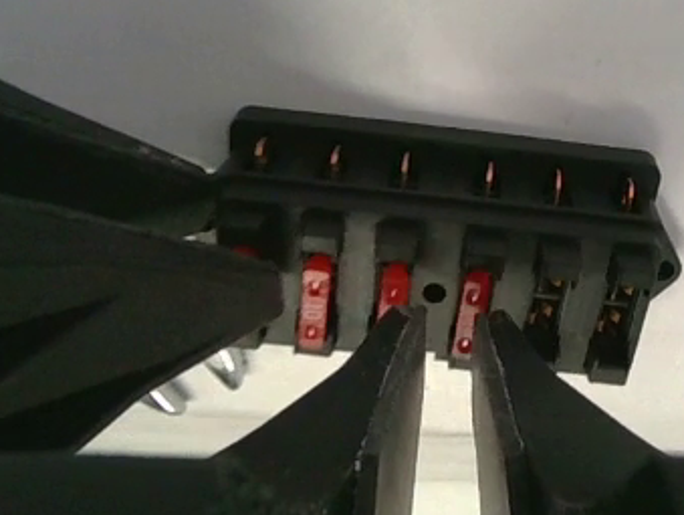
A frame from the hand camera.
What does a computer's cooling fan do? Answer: It moves air to carry heat away from the computer's parts.
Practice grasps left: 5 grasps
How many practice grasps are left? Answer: There are 5 practice grasps left.
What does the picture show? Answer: Black gripper fingers are close to a black fuse box with red fuses in some of its slots, on a pale surface.
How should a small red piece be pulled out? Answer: Grip its sides and pull straight out.
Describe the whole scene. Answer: A black fuse box with a row of six slots sits on a pale surface. Red fuses fill some of the slots, while the two on the right are empty. Dark gripper fingers reach in from the left and bottom, partly covering the box.
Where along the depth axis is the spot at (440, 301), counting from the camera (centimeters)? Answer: Around 16.8 centimeters
